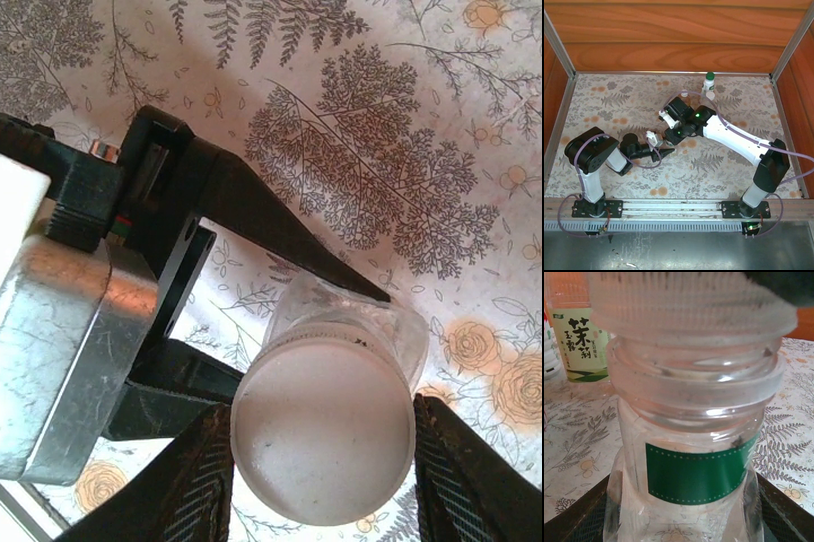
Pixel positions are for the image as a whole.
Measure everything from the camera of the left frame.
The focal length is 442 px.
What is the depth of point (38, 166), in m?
0.075
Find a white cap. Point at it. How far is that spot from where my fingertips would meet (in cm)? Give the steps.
Where the fingertips would meet: pixel (322, 422), depth ≈ 9.6 cm
White cap: pixel (322, 435), depth ≈ 8.9 cm
Forward = object depth − fingertip depth = 8.9 − 9.6 = -0.7 cm
Right of the fingertips ≈ 0.0 cm
Down from the fingertips ≈ 0.1 cm
Distance = √(forward² + right² + down²) = √((-0.7)² + 0.0² + 0.1²) = 0.7 cm
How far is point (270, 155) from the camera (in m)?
0.258
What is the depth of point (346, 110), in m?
0.253
